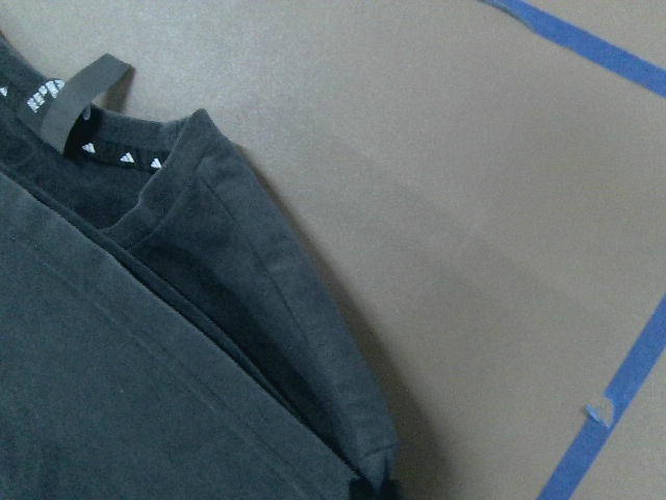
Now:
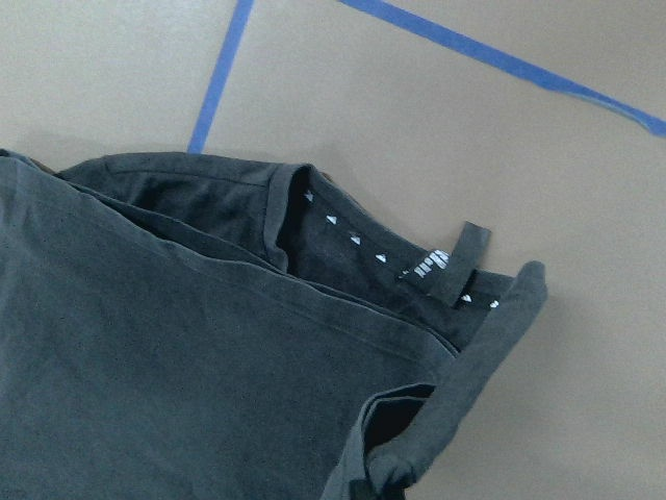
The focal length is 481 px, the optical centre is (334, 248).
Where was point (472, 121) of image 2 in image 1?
out of view
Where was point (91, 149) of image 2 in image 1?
out of view
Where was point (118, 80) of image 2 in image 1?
out of view
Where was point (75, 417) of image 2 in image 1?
out of view
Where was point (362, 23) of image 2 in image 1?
out of view
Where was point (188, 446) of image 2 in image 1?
out of view
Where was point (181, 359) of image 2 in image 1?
out of view
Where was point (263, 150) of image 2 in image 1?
out of view
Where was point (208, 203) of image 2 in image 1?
out of view
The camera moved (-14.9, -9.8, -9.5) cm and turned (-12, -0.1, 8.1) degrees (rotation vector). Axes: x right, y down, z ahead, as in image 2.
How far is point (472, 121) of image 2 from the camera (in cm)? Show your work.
In image 1: out of view, so can't triangulate
Depth by eye ≈ 29.3 cm
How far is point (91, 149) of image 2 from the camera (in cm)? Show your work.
In image 1: out of view, so can't triangulate
Depth by eye ≈ 33.2 cm
